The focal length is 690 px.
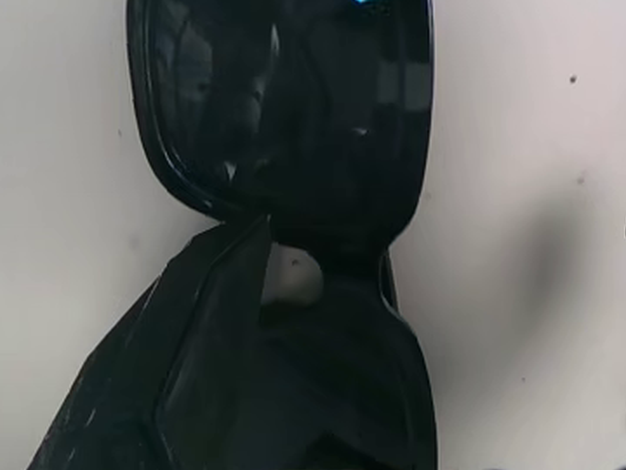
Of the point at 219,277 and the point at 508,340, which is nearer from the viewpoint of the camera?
the point at 219,277

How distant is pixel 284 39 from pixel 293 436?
0.276 ft

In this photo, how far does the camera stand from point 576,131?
0.151 m

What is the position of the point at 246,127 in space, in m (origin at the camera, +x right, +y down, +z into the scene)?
(-0.012, -0.019, 0.125)

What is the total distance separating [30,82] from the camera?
0.122 meters

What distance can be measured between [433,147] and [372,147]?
2.5 cm

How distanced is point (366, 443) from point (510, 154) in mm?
71

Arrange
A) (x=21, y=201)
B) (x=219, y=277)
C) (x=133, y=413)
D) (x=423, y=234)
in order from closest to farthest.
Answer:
(x=133, y=413) → (x=219, y=277) → (x=21, y=201) → (x=423, y=234)

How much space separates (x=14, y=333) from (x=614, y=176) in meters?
0.135

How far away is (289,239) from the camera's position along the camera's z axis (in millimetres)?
132

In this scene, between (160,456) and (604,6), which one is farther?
(604,6)

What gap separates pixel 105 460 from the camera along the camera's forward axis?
3.02 inches

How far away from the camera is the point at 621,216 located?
0.164 metres

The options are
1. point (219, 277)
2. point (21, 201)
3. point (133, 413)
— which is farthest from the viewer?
point (21, 201)

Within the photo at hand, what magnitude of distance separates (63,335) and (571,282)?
0.117 meters

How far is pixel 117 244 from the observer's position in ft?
0.451

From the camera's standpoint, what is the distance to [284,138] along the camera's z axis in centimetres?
12.6

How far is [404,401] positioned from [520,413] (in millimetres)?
51

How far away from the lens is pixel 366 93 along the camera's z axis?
12.1 cm

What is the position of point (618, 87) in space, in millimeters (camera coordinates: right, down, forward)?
(70, -33, 149)

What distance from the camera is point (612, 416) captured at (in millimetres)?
191

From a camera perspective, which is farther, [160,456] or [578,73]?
[578,73]

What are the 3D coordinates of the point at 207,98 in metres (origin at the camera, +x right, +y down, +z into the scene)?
(-0.019, -0.024, 0.124)
